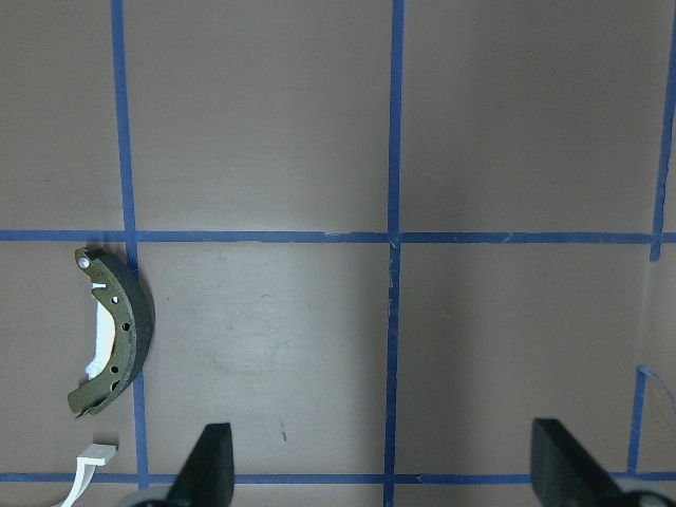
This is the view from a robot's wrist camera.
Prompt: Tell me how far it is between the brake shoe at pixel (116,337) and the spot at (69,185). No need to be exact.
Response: 14 centimetres

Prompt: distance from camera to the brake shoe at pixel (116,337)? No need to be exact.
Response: Around 44 centimetres.

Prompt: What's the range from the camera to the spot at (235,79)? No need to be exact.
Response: That's 43 centimetres.

